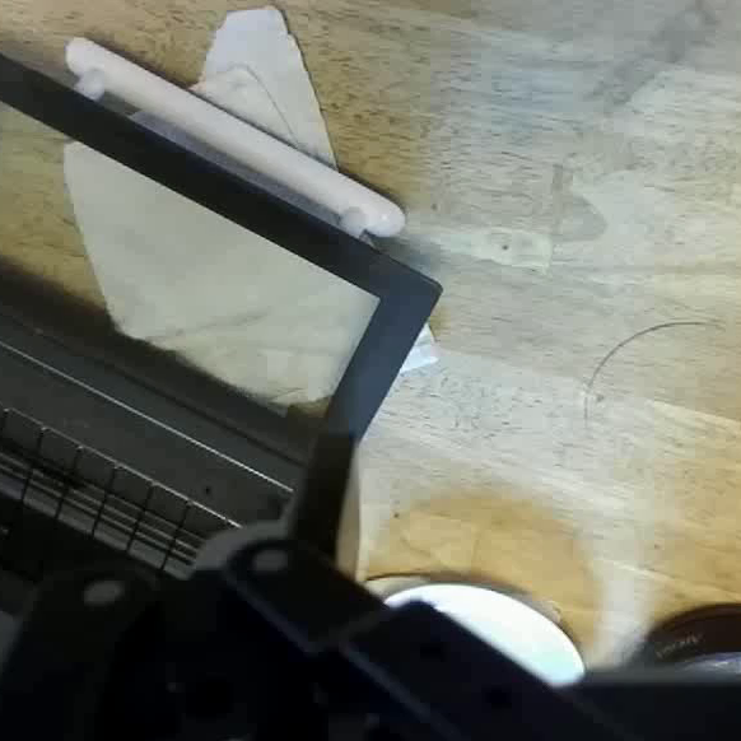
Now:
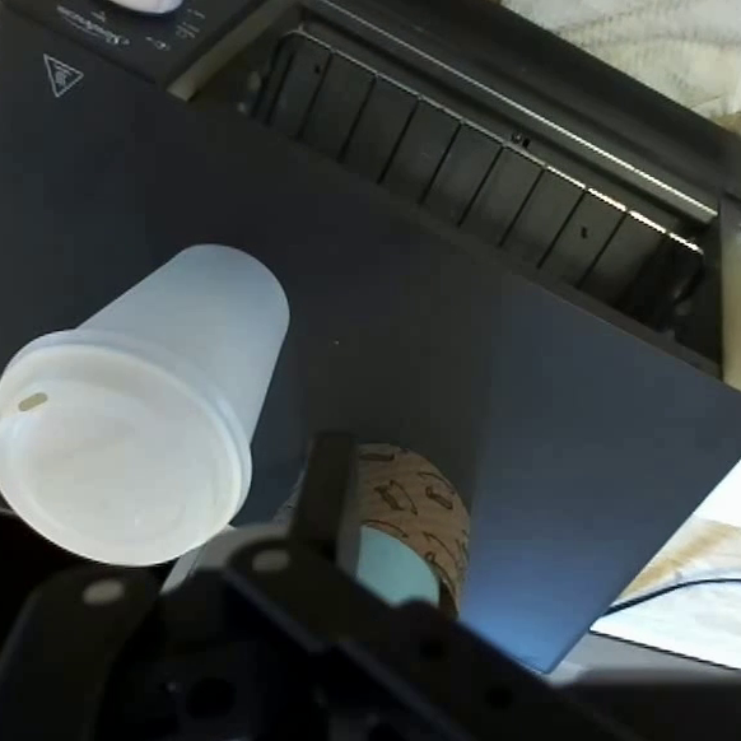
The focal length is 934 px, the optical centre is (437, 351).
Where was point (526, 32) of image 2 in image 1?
[124, 339]
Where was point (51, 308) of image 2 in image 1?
out of view
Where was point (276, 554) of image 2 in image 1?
on the gripper
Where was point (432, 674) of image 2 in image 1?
on the gripper
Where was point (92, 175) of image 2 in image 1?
out of view
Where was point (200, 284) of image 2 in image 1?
out of view
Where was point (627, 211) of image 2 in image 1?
[192, 502]
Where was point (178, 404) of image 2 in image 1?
out of view
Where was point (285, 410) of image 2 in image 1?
out of view
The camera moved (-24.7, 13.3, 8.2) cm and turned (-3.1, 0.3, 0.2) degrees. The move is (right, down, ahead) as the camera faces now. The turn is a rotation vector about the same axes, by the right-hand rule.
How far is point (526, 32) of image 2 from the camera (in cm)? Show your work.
Match in image 1: (124, 339)
Lens distortion: small
Corrected for the turn = (124, 339) rotated by (3.1, -0.3, -0.2) degrees = (118, 289)
Parallax in x = 118 − 526 = -408 px
Pixels from centre = 118 − 437 = -319 px
Depth = (focal length × move right − pixels from centre × move ahead) ÷ parallax = (934 × (-24.7) − (-319) × 8.2) ÷ (-408) = (-23069.8 − (-2615.8)) ÷ (-408) = -20454 ÷ (-408) = 50.1 cm
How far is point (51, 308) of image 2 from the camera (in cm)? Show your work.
Match in image 1: out of view, so can't triangulate
Depth by eye ≈ 43.0 cm
